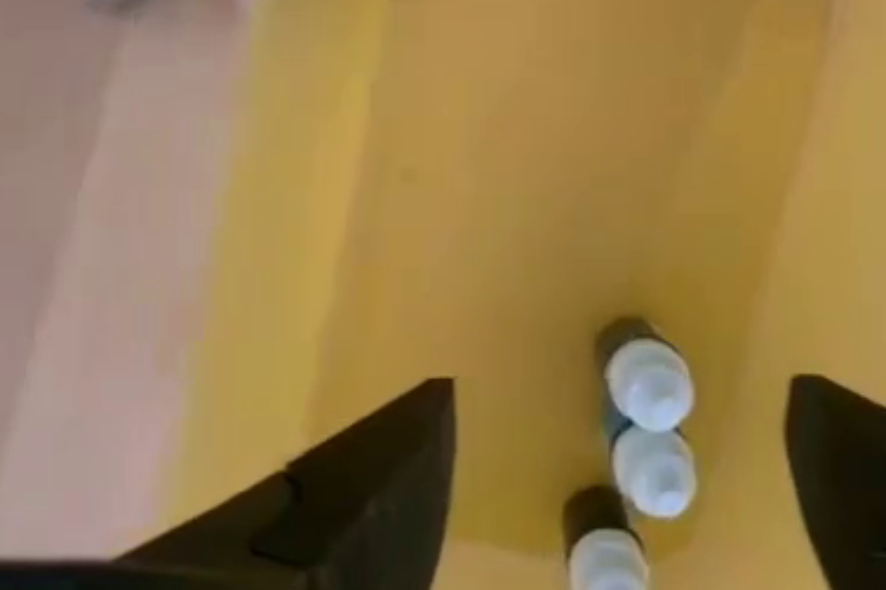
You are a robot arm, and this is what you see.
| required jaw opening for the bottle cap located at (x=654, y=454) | 1.8 centimetres |
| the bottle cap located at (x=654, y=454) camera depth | 16.4 centimetres |
